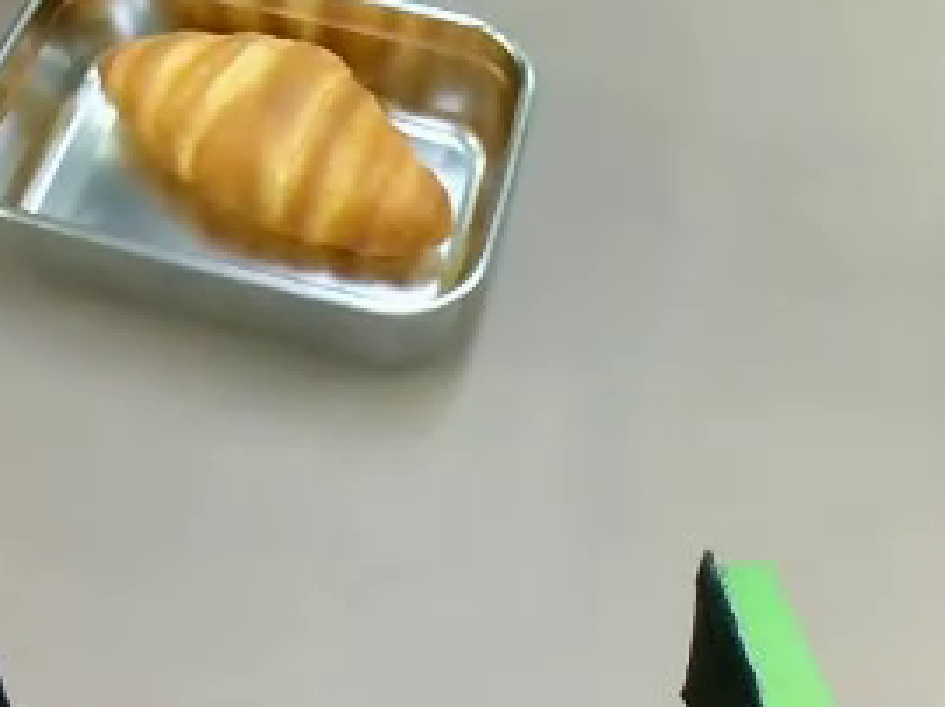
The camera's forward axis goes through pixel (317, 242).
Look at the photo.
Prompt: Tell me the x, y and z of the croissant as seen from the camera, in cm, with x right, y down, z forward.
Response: -2.1, -4.3, 43.6

